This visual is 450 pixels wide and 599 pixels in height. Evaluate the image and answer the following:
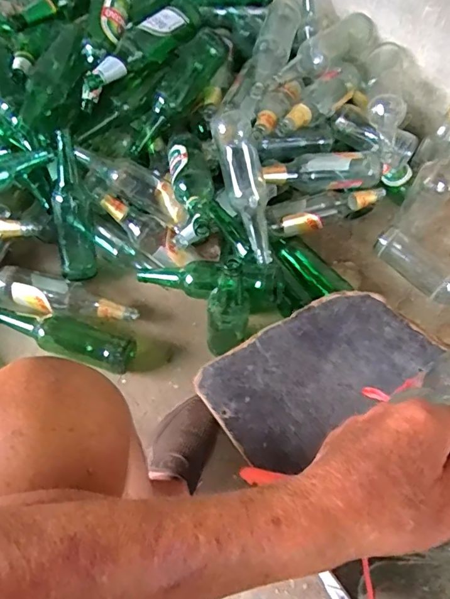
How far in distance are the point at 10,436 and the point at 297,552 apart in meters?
0.157

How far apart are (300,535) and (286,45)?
0.972m

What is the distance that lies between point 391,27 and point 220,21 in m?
0.361

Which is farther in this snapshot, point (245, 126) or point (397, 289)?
point (397, 289)

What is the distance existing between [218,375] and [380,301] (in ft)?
0.827

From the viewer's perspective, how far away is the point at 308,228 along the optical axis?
2.906 ft

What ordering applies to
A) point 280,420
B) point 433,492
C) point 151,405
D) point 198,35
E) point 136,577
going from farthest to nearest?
point 198,35, point 151,405, point 280,420, point 433,492, point 136,577

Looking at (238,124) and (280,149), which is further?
(280,149)

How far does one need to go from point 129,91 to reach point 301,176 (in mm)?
387

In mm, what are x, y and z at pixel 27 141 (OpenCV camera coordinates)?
(-361, -290, 848)

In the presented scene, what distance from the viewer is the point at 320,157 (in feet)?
2.967

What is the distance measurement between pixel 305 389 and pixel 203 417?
223 millimetres

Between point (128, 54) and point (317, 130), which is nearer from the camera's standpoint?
point (128, 54)

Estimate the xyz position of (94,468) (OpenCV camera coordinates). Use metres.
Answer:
(-0.073, 0.095, 0.258)

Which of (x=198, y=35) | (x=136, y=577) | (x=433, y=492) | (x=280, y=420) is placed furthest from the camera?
(x=198, y=35)

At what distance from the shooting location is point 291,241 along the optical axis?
0.910 meters

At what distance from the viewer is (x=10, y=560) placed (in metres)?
0.189

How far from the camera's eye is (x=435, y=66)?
0.924 meters

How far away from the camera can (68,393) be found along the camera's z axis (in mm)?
271

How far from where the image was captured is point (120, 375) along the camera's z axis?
0.817 m

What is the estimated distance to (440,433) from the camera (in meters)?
0.260

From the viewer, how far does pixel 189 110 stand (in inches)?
37.48

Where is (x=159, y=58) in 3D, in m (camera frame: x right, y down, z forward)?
(-0.127, -0.472, 0.906)
